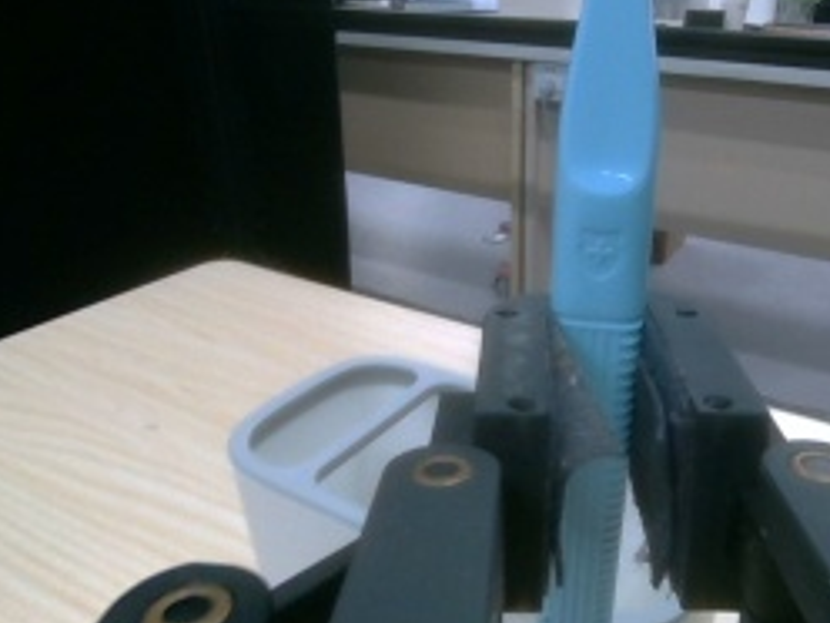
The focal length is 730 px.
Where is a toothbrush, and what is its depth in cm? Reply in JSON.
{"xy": [610, 85], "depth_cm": 8.4}
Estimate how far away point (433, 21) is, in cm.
114.2
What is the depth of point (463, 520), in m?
0.06
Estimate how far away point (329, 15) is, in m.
1.19
